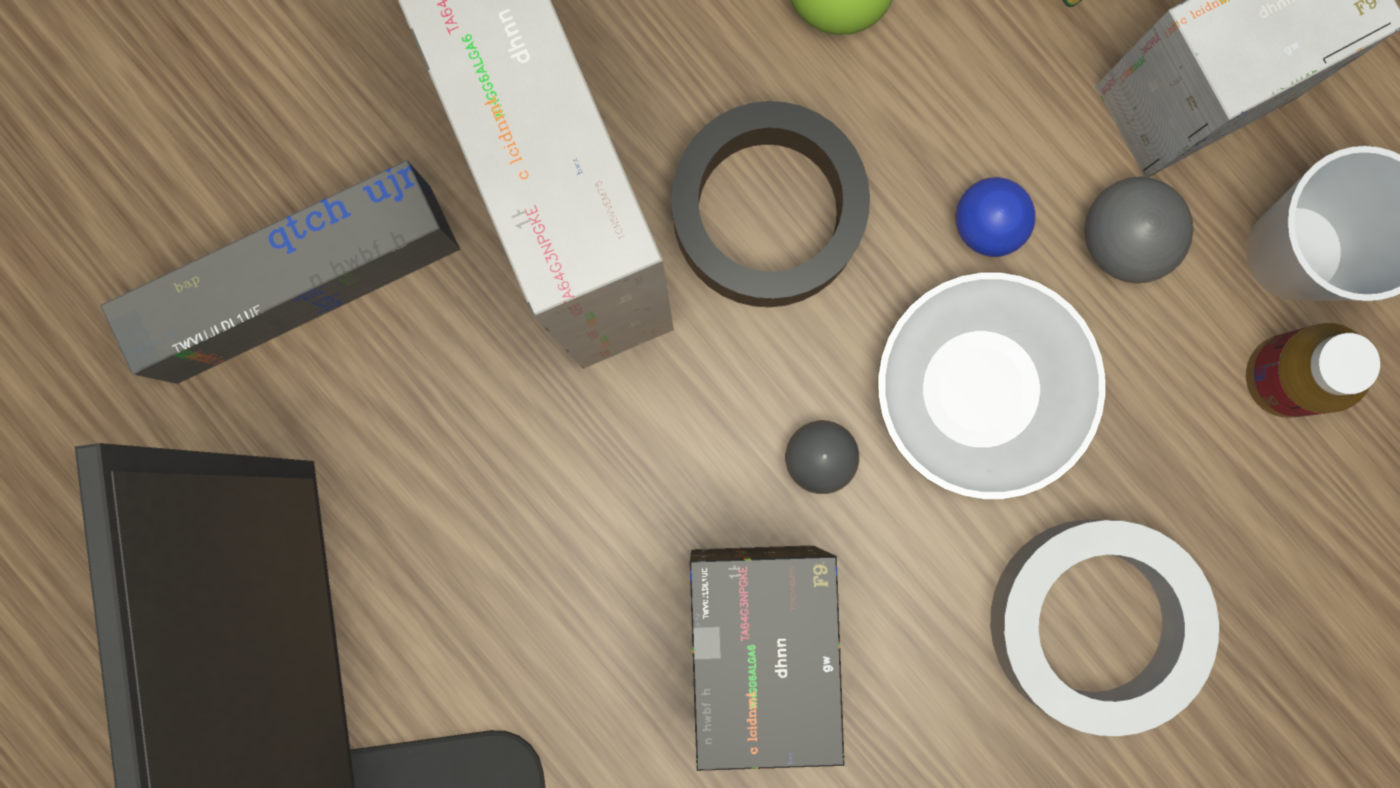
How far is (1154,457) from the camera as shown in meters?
1.010

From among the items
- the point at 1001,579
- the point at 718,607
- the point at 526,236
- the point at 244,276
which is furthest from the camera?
the point at 1001,579

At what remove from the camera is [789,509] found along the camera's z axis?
39.69 inches

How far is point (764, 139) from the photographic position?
100.3cm

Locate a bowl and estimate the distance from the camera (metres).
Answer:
(992, 385), 1.008 metres

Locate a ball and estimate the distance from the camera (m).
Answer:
(822, 457), 0.970 m

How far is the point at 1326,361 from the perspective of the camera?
0.915 meters

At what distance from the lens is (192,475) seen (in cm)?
68.2

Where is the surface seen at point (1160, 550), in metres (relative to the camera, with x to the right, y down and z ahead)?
(0.239, 0.081, 0.959)

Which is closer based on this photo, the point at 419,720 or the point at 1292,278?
the point at 1292,278

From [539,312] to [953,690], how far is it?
0.404m

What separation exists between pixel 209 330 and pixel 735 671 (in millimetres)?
321

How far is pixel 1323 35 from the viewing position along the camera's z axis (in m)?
0.857

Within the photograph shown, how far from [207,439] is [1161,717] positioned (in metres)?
0.530

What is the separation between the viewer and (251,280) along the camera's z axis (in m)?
0.931

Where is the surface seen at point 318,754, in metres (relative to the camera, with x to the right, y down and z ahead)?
(-0.170, 0.161, 0.825)

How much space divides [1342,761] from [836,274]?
38.1 centimetres

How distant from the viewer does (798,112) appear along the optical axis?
97.1cm

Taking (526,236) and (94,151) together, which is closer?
(526,236)
